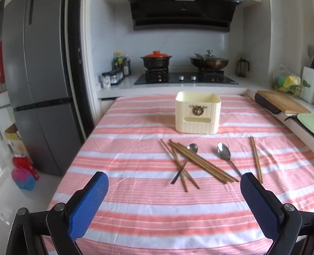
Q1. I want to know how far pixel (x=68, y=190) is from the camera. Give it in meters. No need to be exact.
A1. 0.36 m

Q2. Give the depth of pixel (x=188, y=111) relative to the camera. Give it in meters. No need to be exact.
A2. 0.54 m

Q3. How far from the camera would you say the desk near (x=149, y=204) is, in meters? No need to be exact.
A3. 0.33 m

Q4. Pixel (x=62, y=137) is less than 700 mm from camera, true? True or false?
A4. false

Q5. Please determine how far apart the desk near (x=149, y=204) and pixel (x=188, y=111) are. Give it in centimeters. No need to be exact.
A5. 34 cm

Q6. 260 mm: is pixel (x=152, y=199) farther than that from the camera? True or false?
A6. true

